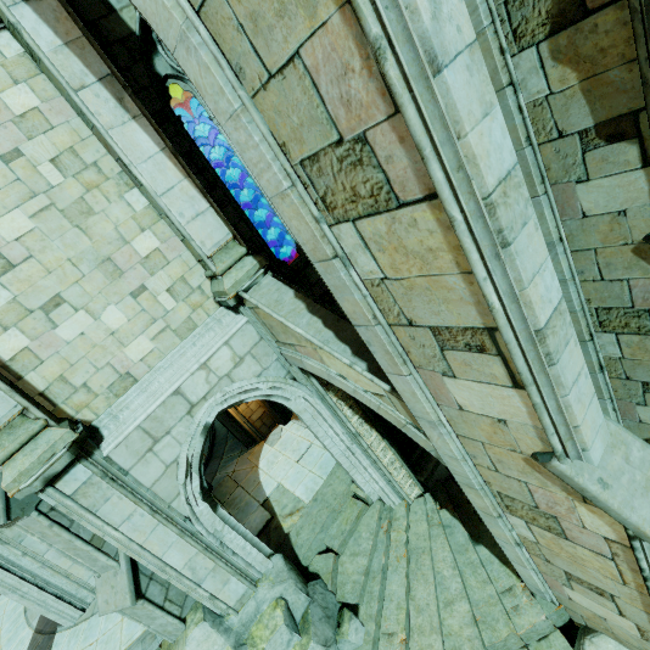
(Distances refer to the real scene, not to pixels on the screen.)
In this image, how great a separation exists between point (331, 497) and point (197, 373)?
18.1ft

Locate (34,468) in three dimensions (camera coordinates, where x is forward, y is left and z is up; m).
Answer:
(5.31, 4.03, -1.99)

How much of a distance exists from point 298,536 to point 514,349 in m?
8.53

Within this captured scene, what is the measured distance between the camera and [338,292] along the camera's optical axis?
458 centimetres

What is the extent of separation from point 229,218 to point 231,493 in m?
9.42

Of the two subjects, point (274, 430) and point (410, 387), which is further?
point (274, 430)

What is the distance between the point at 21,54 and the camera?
5.67 m

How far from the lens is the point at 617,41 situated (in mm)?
4901

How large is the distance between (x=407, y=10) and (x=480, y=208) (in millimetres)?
1284

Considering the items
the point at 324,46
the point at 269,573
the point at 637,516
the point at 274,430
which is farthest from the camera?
the point at 274,430

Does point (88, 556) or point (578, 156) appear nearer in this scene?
point (578, 156)

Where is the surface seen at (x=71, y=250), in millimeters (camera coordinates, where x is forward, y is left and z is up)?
(6095, 3979, 1166)

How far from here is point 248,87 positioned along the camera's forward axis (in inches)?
131

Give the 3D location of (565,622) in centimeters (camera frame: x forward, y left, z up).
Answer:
(781, -488, -605)

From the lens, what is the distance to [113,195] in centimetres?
641

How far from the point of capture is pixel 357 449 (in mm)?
9160

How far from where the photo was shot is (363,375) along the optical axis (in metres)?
5.92

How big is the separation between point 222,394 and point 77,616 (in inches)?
439

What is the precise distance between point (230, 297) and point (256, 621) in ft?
20.7

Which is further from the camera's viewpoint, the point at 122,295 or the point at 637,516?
the point at 122,295

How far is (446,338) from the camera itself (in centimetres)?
400

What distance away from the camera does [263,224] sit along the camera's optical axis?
8.79 meters

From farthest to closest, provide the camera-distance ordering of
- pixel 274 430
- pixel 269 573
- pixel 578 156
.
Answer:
pixel 274 430
pixel 269 573
pixel 578 156
